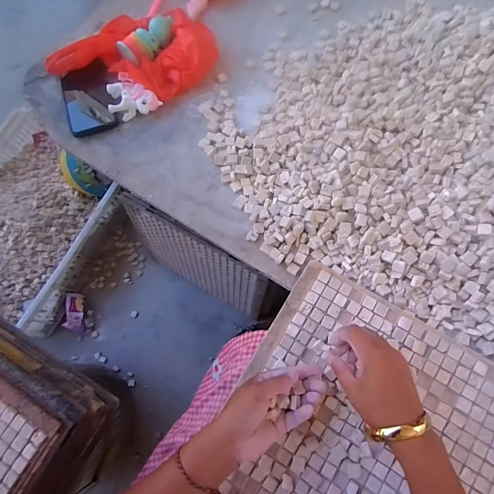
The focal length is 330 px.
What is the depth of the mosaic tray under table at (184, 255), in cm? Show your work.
Opposite edges: (118, 199), (266, 291)
Real span ≈ 43.5 cm
Apparent span = √((266 - 118)² + (291 - 199)²) = 174 px
Depth = focal length · real span / apparent span = 330 · 43.5 / 174 = 82.5 cm
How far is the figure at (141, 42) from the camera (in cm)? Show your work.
Opposite edges: (120, 54), (172, 18)
Real span ≈ 11.3 cm
Apparent span = √((172 - 120)² + (54 - 18)²) = 63 px
Depth = focal length · real span / apparent span = 330 · 11.3 / 63 = 59.2 cm
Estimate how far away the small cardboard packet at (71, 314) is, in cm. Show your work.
Opposite edges: (77, 293), (71, 330)
Real span ≈ 10.8 cm
Apparent span = √((77 - 71)² + (330 - 293)²) = 37 px
Depth = focal length · real span / apparent span = 330 · 10.8 / 37 = 96.3 cm
